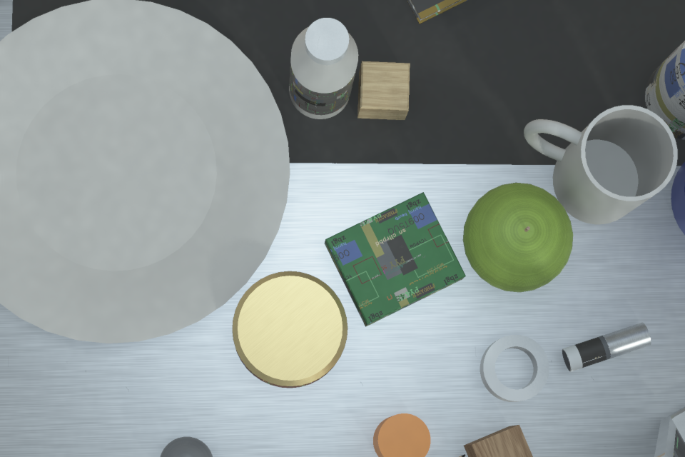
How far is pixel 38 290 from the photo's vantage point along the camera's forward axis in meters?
1.182

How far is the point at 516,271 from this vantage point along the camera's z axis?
115.0cm

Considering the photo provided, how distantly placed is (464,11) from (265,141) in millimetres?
189

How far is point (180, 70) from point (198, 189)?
0.093m

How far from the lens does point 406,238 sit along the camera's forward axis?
1189mm

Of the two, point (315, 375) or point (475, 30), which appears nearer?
point (315, 375)

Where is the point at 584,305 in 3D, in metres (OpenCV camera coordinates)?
(0.185, 0.059, 1.214)

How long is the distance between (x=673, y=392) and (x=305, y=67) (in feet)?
1.238

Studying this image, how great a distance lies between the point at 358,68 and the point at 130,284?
0.242 m

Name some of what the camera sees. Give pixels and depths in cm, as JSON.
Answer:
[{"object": "cylinder", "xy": [402, 437], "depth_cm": 114.0}, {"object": "box", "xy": [394, 259], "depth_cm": 118.6}]

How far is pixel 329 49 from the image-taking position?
3.550 ft

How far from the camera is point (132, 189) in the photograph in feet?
3.956

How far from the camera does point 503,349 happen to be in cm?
118.7

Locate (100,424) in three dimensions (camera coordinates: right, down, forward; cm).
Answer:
(-18.0, 14.6, 118.3)

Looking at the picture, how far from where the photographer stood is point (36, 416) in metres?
1.182

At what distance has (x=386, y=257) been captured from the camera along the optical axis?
1186 mm
